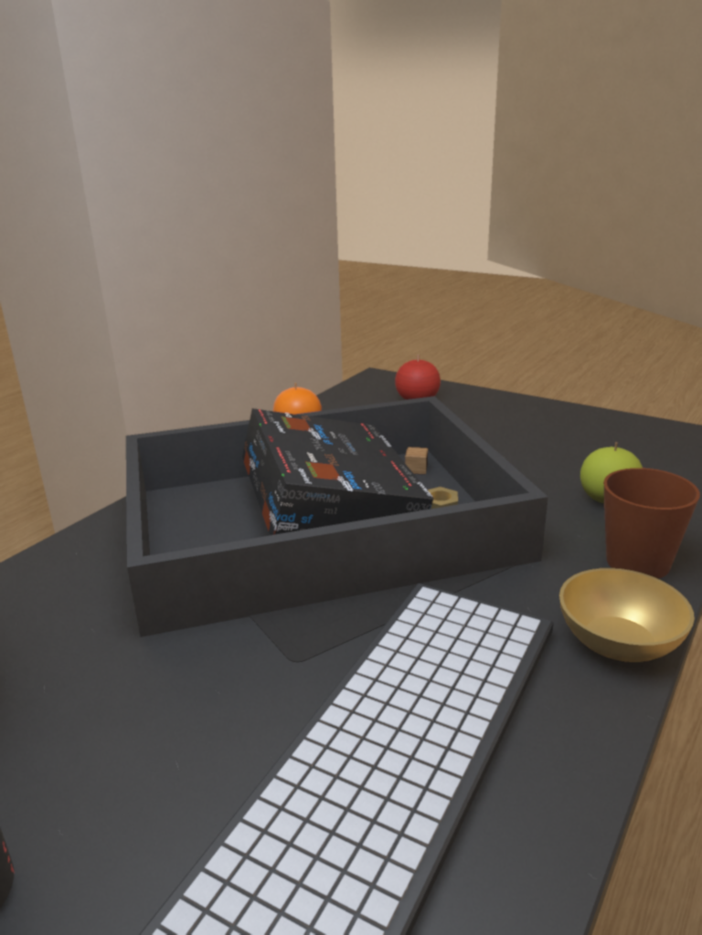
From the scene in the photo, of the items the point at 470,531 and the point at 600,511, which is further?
the point at 600,511

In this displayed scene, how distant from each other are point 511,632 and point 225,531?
34.2 cm

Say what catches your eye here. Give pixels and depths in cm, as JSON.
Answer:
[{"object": "box", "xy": [325, 472], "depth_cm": 73.8}, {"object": "cube", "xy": [417, 460], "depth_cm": 92.2}]

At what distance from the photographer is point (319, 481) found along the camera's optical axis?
2.336 ft

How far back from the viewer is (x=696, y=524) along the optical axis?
808 mm

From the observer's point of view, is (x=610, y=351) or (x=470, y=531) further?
(x=610, y=351)

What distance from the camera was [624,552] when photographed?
0.710 meters

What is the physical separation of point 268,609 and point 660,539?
374 mm

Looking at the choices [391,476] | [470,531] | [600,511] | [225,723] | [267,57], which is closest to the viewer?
[225,723]

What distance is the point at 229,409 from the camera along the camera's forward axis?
6.107 ft

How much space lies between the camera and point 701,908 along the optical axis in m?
1.076

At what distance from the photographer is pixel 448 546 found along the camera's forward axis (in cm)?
71.0

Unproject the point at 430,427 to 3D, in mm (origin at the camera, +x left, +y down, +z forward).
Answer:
(-106, -53, 972)

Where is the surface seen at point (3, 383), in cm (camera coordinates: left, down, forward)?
(158.0, -38.0, 332.5)

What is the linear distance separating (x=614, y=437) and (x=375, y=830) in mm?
723

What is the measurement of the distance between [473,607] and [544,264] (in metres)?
4.814

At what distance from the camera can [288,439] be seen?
79.9 centimetres

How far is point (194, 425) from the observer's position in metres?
1.763
